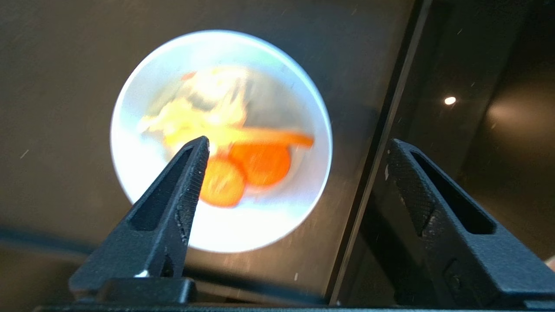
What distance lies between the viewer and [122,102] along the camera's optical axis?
0.520ft

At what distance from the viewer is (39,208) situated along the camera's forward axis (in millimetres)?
227

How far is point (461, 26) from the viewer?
0.592 feet

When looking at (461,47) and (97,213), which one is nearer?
(461,47)

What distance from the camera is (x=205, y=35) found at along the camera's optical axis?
0.147 meters

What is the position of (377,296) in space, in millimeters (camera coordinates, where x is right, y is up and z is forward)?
(81, -115, 231)

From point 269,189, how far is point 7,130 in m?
0.206

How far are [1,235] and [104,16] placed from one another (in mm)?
202

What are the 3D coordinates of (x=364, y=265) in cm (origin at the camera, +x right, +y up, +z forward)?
(6.7, -8.7, 22.3)

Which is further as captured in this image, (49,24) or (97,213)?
(97,213)

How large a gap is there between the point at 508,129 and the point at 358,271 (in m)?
0.151

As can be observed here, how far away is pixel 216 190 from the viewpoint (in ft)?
0.595

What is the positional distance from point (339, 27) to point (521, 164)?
162mm

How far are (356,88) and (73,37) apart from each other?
198 mm

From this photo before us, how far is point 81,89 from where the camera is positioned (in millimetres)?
199

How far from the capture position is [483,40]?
7.16 inches

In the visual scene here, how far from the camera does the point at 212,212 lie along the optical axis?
0.184 meters

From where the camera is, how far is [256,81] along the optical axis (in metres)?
0.173

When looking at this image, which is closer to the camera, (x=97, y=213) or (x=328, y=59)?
(x=328, y=59)

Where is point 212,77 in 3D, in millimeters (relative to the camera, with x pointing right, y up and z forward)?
(-42, 49, 171)

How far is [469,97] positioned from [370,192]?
0.093 metres
